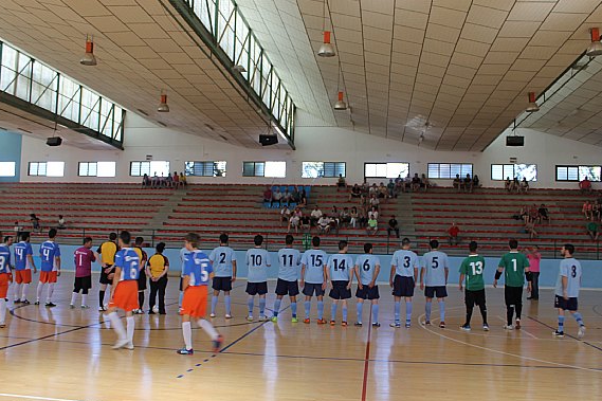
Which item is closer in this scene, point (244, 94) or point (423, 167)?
point (244, 94)

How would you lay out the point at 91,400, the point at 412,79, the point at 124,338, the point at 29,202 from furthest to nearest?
1. the point at 29,202
2. the point at 412,79
3. the point at 124,338
4. the point at 91,400

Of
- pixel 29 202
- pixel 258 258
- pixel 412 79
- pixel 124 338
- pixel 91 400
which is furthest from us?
pixel 29 202

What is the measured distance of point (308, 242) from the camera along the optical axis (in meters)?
24.4

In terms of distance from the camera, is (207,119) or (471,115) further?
(207,119)

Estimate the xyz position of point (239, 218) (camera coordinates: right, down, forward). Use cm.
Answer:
(-332, 97, 2898)

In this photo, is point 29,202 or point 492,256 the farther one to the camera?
point 29,202

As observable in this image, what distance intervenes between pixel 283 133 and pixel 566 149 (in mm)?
16758

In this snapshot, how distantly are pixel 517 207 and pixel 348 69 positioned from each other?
50.3ft

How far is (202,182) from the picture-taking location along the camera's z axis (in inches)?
1352

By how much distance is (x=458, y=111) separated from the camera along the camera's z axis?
2158cm

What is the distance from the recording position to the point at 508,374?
24.1 ft

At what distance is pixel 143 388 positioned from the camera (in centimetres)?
609

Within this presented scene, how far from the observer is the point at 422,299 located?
17.0 metres

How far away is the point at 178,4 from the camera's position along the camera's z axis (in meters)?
13.2

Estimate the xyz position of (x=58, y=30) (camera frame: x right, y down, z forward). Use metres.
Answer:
(-6.89, -4.84, 15.20)

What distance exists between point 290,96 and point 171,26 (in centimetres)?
1672

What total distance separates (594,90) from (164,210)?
2198 cm

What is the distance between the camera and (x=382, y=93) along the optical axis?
2107 cm

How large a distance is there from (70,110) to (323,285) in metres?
22.3

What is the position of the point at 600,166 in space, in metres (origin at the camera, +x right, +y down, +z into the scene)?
(17.40, -1.96, 31.74)

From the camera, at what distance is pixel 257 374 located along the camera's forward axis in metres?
6.96

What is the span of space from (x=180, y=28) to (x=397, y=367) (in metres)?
10.8
